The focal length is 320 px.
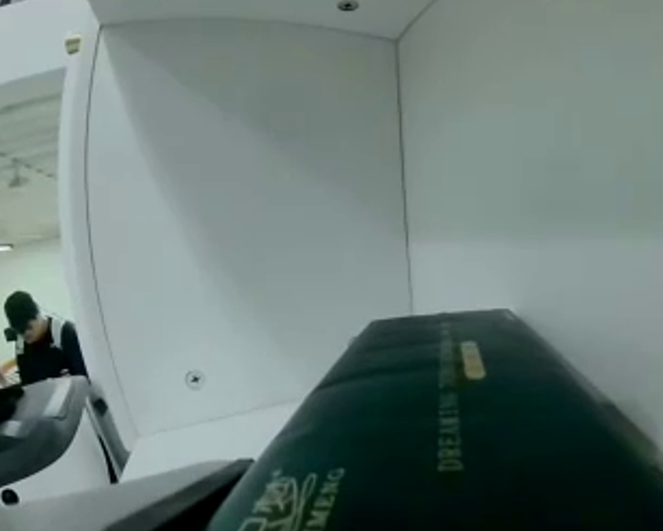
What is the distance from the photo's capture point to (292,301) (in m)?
0.248

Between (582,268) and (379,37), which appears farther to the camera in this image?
(379,37)

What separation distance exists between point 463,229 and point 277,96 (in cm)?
16.7

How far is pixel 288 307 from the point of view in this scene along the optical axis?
24.8cm

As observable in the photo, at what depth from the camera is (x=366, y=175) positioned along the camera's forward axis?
0.848 feet

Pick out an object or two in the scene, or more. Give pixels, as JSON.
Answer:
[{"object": "pack", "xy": [443, 482]}]

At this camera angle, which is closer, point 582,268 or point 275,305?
point 582,268

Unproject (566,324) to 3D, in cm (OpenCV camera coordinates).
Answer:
(10.5, 2.5, 12.0)

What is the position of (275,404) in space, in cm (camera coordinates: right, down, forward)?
(-4.7, 10.5, 24.6)

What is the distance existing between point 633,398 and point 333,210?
0.740 feet

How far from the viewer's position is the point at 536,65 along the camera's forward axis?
0.406 ft

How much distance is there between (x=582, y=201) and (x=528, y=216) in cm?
3.2

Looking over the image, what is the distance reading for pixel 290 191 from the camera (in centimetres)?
24.7

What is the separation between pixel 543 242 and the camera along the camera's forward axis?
13.1 centimetres

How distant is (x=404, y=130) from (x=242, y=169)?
12.6 centimetres

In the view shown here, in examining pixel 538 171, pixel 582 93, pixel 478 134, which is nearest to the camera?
pixel 582 93

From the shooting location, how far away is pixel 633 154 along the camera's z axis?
8.4 cm

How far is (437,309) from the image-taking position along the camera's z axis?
23.1cm
